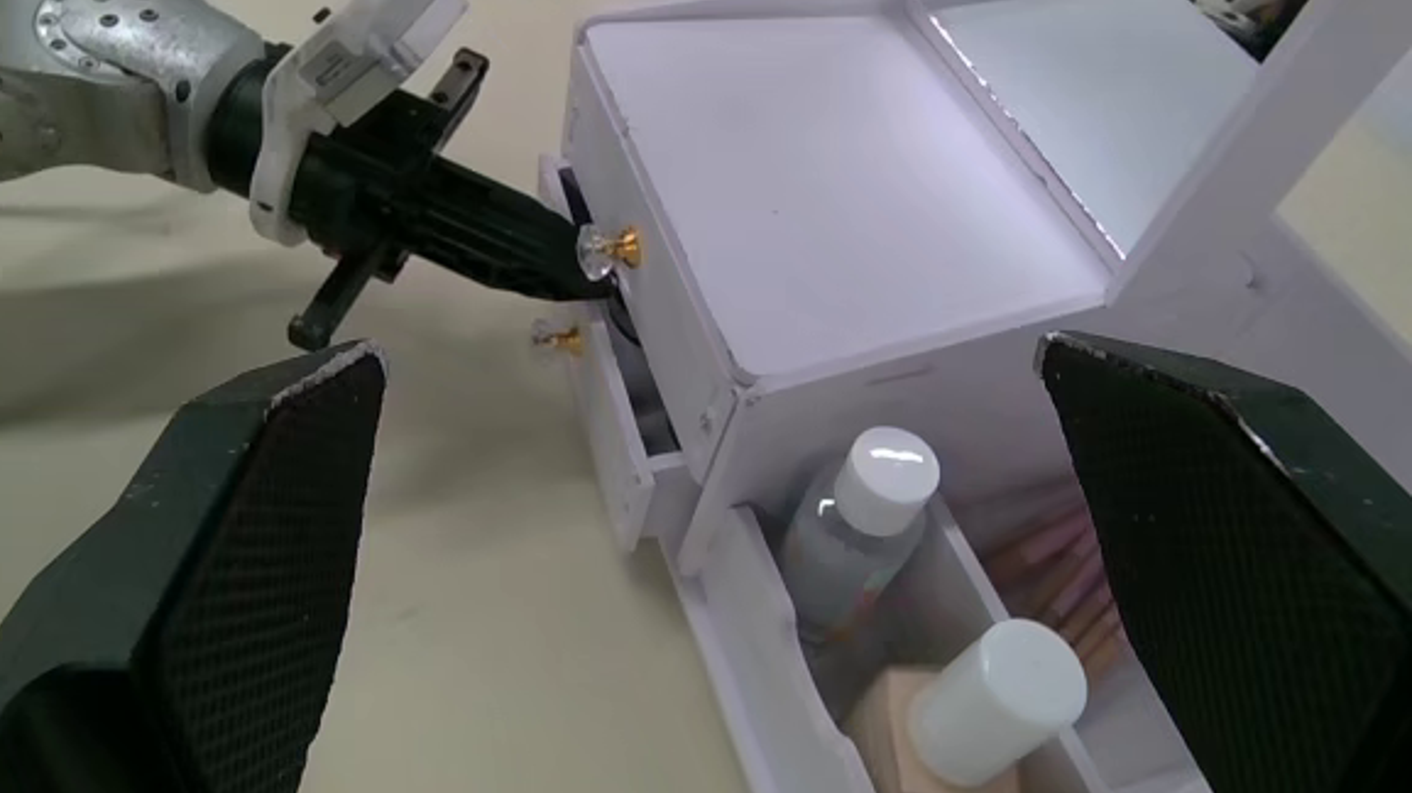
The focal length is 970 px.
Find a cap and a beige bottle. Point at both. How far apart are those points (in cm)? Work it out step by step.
Cap: at (1011, 691), depth ~ 21.6 cm
Beige bottle: at (940, 740), depth ~ 23.4 cm
Difference across the image ~ 2.2 cm
Depth difference = 23.4 - 21.6 = 1.8 cm
Distance = sqrt(difference across the image**2 + depth difference**2) = sqrt(2.2**2 + 1.8**2) = 2.8 cm
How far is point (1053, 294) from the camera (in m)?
0.281
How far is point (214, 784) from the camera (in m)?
0.063
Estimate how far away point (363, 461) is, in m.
0.096
